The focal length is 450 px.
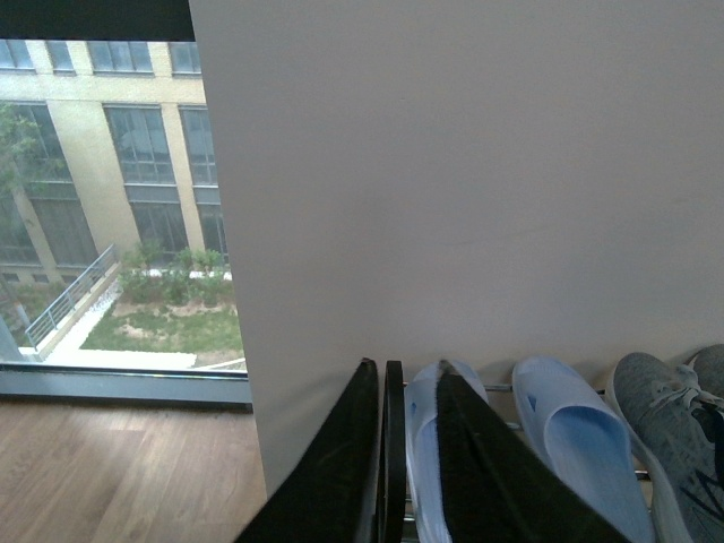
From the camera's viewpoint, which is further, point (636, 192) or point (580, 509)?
point (636, 192)

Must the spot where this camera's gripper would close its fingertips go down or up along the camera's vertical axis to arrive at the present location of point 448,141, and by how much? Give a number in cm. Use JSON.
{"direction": "up", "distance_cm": 14.2}

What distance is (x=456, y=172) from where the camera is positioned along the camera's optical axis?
0.416 meters

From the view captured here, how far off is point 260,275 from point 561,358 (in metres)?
0.355

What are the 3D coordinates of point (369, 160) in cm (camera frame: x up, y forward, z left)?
(10.7, 41.2, -0.7)

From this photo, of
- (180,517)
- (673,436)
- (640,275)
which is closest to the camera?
(673,436)

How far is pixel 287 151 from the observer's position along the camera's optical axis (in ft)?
1.341

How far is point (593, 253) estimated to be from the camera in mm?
455

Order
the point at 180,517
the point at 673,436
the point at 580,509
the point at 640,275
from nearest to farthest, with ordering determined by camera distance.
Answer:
the point at 580,509, the point at 673,436, the point at 640,275, the point at 180,517

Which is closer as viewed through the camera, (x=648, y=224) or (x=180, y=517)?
(x=648, y=224)

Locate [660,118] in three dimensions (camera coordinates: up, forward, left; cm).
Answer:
(13.8, 38.7, -25.8)

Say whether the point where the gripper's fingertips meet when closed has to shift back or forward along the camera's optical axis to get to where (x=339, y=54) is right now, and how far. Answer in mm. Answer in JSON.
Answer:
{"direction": "forward", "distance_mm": 265}

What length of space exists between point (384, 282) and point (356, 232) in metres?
0.064

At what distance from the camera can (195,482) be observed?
90.9cm

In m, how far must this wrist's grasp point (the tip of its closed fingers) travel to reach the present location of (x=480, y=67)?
0.343

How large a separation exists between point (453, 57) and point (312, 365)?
1.188 feet

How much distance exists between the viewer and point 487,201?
430mm

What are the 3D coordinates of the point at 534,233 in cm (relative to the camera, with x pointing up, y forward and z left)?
(4.3, 44.5, -17.1)

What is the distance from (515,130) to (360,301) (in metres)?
0.228

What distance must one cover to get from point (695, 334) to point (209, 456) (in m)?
0.884

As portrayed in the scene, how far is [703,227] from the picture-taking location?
17.24 inches

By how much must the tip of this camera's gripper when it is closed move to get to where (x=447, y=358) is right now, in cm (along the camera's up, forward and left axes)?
(-7.2, 42.4, -9.1)

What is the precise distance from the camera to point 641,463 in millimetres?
409

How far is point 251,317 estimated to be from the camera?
1.668ft

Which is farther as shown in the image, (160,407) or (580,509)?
(160,407)

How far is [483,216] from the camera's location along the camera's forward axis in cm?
43.7

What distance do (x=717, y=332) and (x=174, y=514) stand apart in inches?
36.66
